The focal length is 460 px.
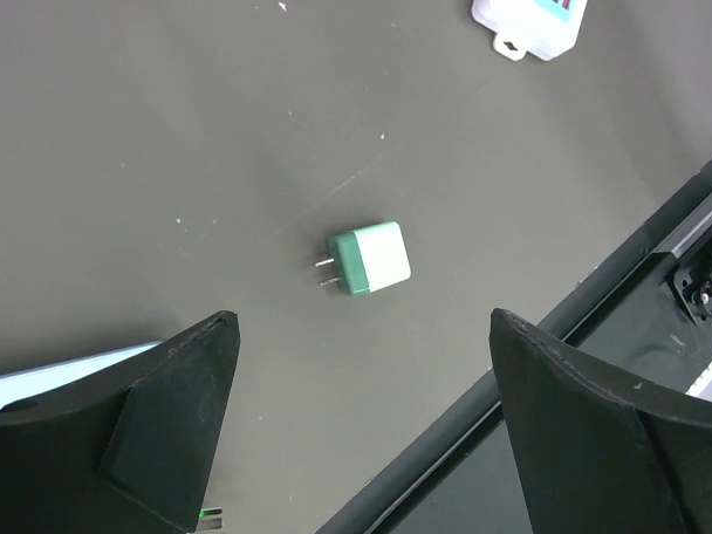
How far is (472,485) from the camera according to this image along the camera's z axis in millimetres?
354

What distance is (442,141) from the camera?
13.24 inches

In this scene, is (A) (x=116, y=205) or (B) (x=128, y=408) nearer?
(B) (x=128, y=408)

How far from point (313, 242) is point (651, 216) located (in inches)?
12.42

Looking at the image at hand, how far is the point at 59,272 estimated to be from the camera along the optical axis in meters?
0.264

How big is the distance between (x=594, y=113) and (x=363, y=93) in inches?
8.08

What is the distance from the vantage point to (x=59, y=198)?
0.262m

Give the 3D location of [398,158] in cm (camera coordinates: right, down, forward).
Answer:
(3.0, -7.7, 32.6)

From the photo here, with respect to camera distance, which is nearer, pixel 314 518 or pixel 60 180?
pixel 60 180

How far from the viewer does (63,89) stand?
0.855ft

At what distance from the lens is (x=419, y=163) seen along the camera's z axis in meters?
0.331

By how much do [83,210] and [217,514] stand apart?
20.7cm

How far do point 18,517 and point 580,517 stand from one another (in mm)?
93

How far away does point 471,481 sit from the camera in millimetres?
353

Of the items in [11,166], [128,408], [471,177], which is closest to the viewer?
[128,408]

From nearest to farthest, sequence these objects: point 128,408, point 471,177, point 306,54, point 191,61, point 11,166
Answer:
1. point 128,408
2. point 11,166
3. point 191,61
4. point 306,54
5. point 471,177

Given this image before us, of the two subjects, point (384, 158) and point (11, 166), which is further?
point (384, 158)

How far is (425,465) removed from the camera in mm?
351

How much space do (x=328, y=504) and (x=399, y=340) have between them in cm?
12.5

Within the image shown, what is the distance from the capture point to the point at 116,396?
0.081m

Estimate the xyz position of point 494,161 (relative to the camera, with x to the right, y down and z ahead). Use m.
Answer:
(0.107, -0.082, 0.351)

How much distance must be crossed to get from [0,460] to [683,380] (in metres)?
0.506

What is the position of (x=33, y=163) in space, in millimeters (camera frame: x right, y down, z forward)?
(-183, -59, 257)
